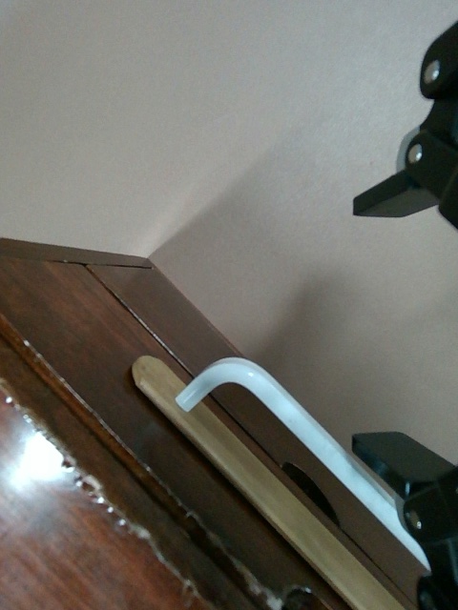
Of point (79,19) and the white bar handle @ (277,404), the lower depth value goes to the white bar handle @ (277,404).
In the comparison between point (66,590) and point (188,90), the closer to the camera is point (66,590).
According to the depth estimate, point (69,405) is 9.9 cm from the camera.
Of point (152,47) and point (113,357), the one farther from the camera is point (152,47).
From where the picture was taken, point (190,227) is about 29.2 cm away.
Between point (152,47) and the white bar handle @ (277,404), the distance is 29.2 cm.
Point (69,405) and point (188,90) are 26.7 cm apart.
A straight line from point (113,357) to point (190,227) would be 17.6 cm long.
